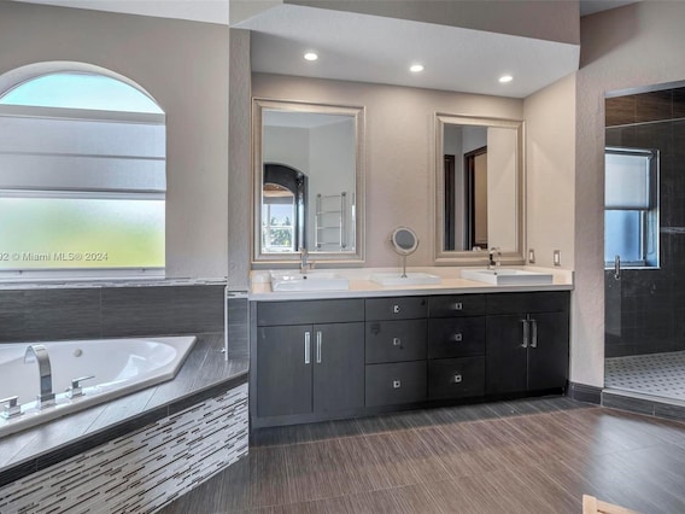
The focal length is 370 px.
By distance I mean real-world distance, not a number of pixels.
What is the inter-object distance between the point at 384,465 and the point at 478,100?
117 inches

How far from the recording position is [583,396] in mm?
2790

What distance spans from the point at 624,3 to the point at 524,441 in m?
2.99

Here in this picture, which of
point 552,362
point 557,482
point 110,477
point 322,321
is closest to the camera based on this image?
point 110,477

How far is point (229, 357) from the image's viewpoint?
2.22 metres

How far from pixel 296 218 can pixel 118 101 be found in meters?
1.52

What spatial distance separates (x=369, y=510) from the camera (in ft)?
5.37

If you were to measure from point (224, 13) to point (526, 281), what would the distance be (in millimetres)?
2909

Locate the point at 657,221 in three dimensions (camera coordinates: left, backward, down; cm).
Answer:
(-271, -325, -31)

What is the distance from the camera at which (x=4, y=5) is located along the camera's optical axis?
8.03 ft

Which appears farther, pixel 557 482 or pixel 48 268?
pixel 48 268

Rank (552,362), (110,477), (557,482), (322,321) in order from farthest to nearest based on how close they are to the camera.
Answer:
(552,362)
(322,321)
(557,482)
(110,477)

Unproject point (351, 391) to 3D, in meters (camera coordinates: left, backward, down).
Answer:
(-0.06, -2.44, 0.87)

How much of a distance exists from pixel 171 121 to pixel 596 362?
3560 mm

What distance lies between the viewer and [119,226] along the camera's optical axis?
9.05ft

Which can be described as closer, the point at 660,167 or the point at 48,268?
the point at 48,268

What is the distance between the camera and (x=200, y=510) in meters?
1.63

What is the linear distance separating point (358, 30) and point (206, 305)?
2095mm

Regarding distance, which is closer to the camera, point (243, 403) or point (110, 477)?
point (110, 477)

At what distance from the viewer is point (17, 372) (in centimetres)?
219

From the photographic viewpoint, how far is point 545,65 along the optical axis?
2746 mm

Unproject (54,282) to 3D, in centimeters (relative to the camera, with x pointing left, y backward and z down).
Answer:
(198, -256, 18)

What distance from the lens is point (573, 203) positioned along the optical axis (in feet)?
9.34
